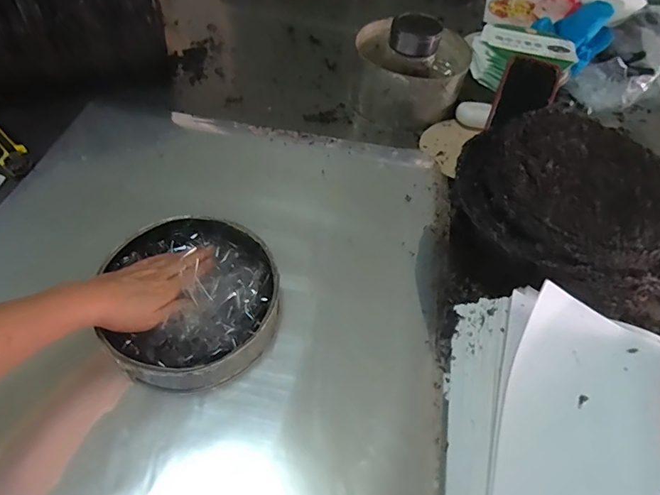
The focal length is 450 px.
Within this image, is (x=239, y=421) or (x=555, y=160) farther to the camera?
(x=555, y=160)

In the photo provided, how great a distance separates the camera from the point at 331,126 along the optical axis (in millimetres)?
738

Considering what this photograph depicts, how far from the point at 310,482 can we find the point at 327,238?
0.897ft

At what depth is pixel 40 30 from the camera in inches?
23.77

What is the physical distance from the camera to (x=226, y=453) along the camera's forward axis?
41.4cm

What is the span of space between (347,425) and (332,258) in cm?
19.2

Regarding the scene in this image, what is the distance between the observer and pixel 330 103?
0.739m

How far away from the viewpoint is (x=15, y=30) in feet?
1.946

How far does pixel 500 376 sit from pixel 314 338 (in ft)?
0.621

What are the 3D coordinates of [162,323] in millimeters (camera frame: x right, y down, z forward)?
(-166, 75, 436)

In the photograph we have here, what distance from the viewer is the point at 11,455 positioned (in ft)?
1.462

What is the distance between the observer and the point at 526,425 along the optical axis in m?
0.433

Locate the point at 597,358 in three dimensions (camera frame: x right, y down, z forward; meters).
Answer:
(0.265, 0.110, 0.473)

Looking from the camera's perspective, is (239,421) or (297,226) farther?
(297,226)

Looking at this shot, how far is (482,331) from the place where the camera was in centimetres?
50.4

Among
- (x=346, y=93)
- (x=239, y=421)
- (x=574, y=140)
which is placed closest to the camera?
(x=239, y=421)

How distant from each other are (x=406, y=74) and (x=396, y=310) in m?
0.378

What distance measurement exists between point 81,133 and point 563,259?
682 mm

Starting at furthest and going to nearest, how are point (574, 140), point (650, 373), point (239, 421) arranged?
point (574, 140)
point (650, 373)
point (239, 421)

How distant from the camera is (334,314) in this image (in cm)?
51.4

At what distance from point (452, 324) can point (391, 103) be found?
363mm

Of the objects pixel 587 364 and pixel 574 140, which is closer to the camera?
pixel 587 364

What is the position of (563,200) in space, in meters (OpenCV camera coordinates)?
(0.240, -0.049, 0.483)
